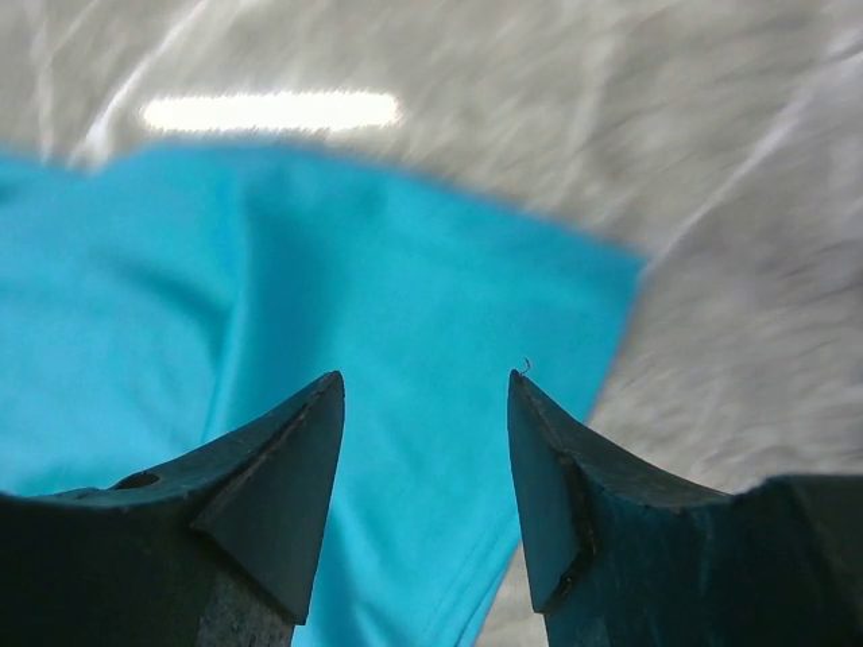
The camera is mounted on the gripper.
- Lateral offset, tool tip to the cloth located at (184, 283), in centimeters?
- 11.2 cm left
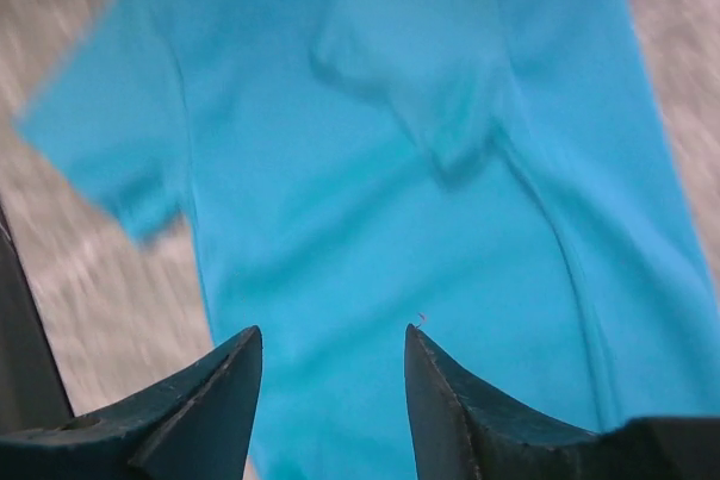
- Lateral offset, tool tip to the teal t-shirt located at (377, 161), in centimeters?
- 2.4 cm right
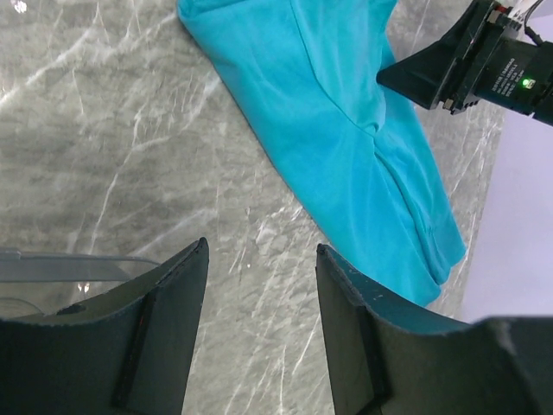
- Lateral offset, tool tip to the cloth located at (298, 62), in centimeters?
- 2.4 cm right
